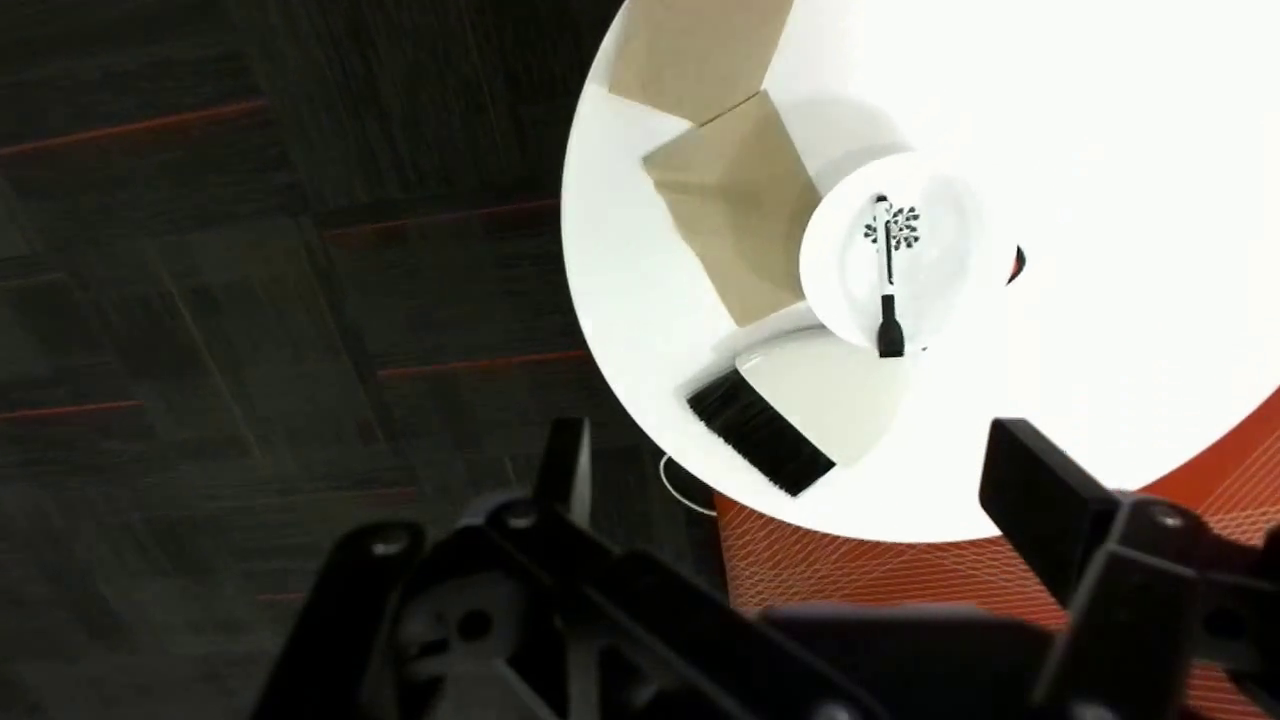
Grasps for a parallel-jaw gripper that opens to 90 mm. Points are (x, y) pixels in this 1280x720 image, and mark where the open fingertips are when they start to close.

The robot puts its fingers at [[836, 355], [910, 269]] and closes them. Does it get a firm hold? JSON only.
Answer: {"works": true}

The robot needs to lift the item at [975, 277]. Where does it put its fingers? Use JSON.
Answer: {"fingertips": [[797, 287], [914, 241]]}

